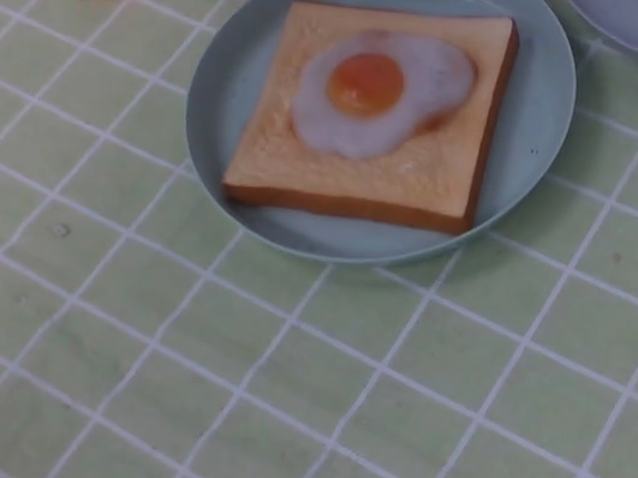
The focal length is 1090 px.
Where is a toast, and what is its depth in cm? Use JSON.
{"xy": [410, 186], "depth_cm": 48.3}
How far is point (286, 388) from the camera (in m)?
0.46
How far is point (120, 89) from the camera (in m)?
0.56
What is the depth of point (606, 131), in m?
0.51
